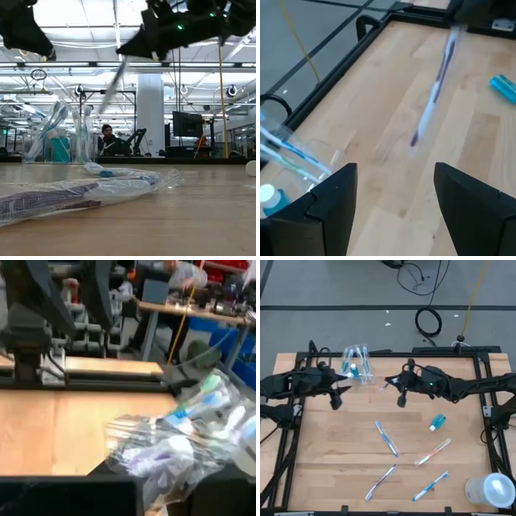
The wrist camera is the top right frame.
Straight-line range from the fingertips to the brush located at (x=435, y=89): 388 mm.
